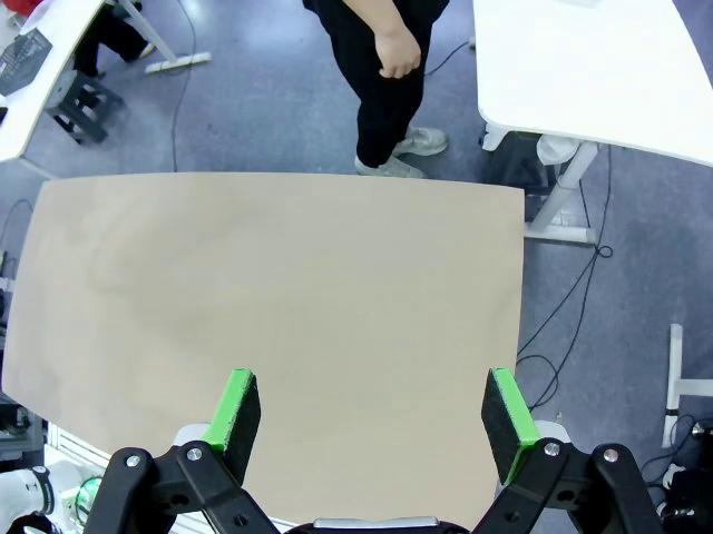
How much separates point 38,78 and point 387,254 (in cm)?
151.3

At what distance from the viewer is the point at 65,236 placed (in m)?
0.797

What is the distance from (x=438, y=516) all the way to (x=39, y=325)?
96.3cm

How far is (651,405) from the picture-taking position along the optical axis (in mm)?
1247

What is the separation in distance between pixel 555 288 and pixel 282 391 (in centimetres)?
120.0

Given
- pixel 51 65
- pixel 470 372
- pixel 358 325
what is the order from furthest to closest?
pixel 51 65 → pixel 358 325 → pixel 470 372

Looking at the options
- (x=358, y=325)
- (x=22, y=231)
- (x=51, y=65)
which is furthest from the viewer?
(x=22, y=231)

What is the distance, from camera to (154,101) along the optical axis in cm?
204.0

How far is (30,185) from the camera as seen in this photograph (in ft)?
7.030

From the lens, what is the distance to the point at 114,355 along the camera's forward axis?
69.8 centimetres

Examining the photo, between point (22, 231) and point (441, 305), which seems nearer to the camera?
point (441, 305)

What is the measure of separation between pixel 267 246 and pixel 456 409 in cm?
41.2

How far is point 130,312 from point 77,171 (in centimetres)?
204.1

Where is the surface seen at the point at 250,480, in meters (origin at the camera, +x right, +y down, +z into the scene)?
(-0.183, 0.341, 0.601)

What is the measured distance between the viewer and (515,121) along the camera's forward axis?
66.8 cm

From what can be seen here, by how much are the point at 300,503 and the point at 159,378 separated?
0.339 meters

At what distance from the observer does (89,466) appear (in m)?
0.800

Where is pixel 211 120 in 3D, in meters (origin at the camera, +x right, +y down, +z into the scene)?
(-0.773, -0.816, 1.902)

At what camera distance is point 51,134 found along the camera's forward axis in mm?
2231

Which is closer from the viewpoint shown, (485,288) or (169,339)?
(485,288)

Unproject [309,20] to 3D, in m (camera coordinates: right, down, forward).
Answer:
(-0.285, -1.461, 1.963)

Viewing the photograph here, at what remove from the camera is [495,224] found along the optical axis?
62.8cm

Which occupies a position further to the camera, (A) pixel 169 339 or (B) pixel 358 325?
(A) pixel 169 339
